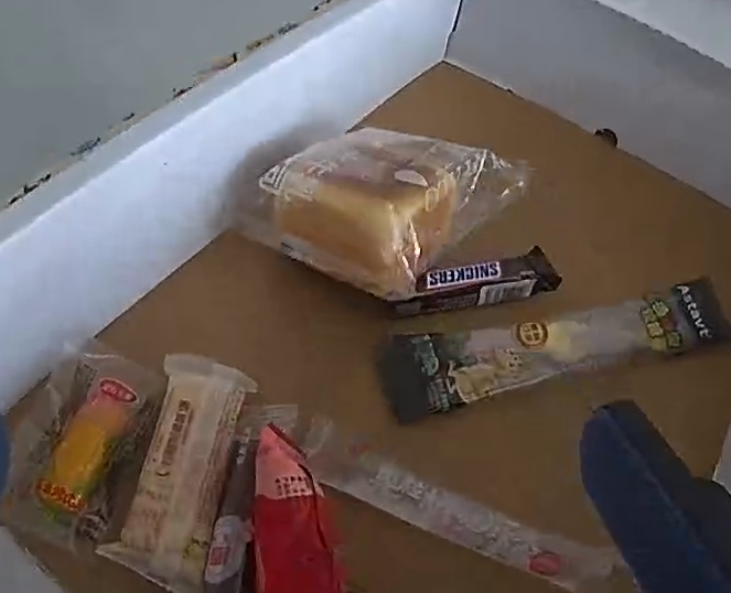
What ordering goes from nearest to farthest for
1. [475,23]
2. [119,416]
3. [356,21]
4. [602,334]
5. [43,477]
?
[43,477], [119,416], [602,334], [356,21], [475,23]

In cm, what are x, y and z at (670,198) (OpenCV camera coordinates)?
(20.3, -5.9, 41.5)

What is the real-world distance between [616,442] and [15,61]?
1.57m

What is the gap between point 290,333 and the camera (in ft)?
1.01

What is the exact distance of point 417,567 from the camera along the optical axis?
0.24 metres

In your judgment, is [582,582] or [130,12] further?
[130,12]

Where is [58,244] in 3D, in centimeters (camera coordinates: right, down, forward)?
(-11.3, -1.8, 23.3)

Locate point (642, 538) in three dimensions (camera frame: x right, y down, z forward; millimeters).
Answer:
(38, 34, 84)

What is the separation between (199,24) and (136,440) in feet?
4.82

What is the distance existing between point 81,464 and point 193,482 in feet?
0.14

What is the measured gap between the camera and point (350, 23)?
340mm

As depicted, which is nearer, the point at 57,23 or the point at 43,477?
the point at 43,477

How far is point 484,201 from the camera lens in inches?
13.02

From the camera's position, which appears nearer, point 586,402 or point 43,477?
point 43,477

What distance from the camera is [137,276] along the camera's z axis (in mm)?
291

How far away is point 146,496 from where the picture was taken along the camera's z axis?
0.769 ft

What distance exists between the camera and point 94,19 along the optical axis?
1463 millimetres

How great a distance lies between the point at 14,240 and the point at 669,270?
33.8cm

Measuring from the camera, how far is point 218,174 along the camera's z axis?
30.6cm

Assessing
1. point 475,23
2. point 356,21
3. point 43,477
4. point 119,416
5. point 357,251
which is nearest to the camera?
point 43,477

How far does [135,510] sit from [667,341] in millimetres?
257

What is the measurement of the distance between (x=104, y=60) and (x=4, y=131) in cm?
30.8

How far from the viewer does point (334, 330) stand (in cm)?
31.2
